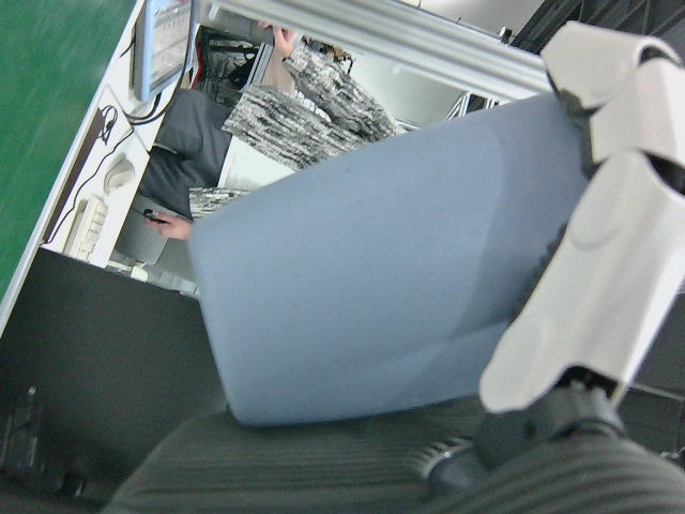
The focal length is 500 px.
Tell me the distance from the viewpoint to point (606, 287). 88 mm
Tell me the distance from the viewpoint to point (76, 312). 609 mm
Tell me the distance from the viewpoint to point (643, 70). 95 mm
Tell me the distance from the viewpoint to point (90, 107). 345 mm
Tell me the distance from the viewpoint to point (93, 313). 607 mm
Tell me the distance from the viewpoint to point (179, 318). 598 mm
